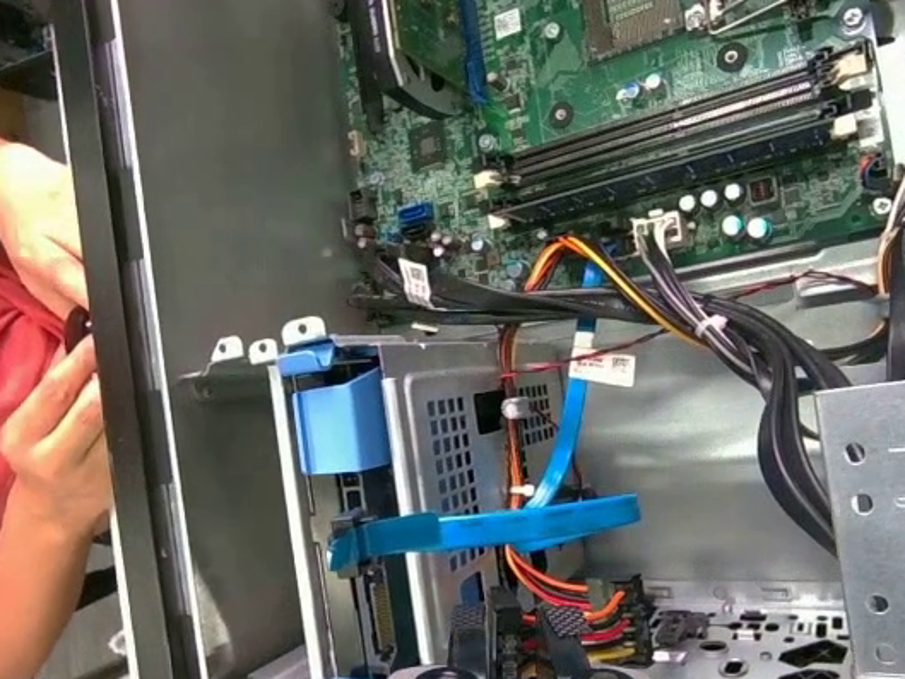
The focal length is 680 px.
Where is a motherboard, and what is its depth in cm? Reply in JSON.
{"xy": [538, 96], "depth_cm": 31.7}
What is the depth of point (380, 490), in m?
0.208
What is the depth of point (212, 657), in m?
0.233
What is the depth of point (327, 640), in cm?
21.7
